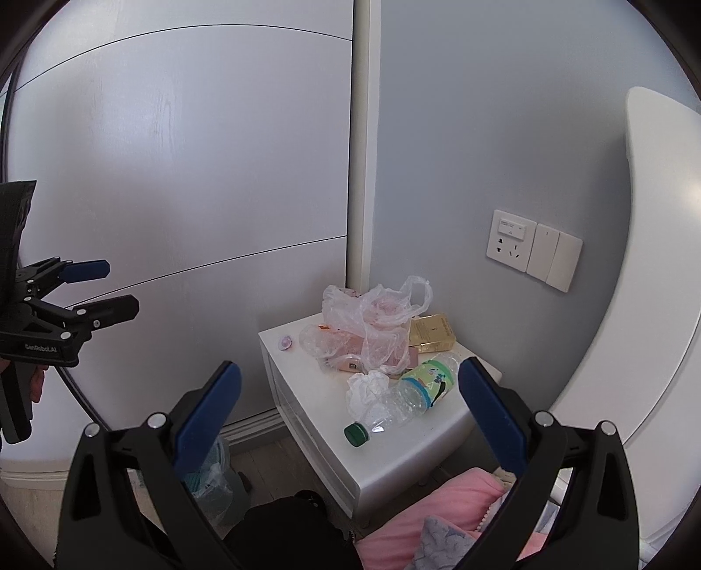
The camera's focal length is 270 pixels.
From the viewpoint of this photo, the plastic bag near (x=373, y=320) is 486 mm away.
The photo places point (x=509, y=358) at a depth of 443 mm.
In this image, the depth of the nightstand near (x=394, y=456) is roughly 317 mm.
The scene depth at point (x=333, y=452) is 321 mm.
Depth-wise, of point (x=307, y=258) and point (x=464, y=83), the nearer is point (x=464, y=83).
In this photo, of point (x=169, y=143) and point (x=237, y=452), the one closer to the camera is point (x=169, y=143).
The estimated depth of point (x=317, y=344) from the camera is 487 mm.
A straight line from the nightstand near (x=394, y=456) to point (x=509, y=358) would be 294 mm long.
